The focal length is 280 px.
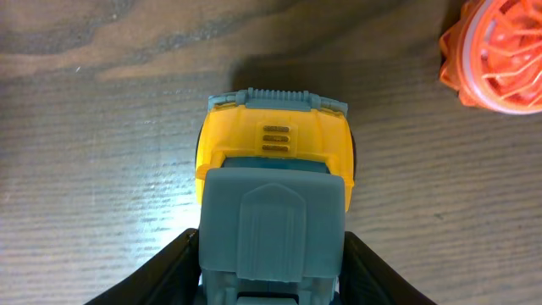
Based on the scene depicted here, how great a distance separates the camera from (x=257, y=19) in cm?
12.3

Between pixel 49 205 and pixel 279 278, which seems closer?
pixel 279 278

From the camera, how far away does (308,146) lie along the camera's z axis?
0.293ft

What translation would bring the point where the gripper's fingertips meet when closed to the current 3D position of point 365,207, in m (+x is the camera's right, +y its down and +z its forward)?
(0.051, -0.006, 0.048)

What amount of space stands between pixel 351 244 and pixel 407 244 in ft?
0.278

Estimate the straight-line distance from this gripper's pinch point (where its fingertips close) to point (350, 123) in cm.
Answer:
7.3

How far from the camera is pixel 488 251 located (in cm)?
14.7

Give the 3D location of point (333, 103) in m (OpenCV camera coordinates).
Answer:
(0.024, -0.018, 0.102)

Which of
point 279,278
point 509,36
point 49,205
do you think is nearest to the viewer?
point 279,278

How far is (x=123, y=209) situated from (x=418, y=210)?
0.157 meters

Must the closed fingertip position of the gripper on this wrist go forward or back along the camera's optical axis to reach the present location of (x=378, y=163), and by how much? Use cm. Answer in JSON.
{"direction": "forward", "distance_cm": 4.2}

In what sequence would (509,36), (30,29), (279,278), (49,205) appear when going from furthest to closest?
1. (49,205)
2. (30,29)
3. (509,36)
4. (279,278)

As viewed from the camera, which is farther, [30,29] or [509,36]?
[30,29]

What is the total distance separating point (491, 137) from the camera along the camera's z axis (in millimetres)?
133

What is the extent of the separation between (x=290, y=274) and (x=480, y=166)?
122 mm

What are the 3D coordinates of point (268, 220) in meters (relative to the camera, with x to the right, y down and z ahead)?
(0.000, 0.018, 0.072)

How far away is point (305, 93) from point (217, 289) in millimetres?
69

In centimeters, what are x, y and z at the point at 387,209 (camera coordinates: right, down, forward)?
(6.2, 3.0, 14.3)

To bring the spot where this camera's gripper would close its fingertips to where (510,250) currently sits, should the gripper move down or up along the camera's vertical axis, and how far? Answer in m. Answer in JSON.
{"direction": "down", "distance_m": 0.019}

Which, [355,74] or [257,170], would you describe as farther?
[355,74]

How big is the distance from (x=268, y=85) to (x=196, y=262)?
0.268 feet

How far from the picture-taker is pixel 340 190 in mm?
75

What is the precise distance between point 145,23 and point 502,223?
0.204 meters

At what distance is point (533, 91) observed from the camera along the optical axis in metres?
0.105

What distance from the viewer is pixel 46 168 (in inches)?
5.60

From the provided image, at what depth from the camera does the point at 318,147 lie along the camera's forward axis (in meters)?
0.090

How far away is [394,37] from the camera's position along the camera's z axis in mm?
123
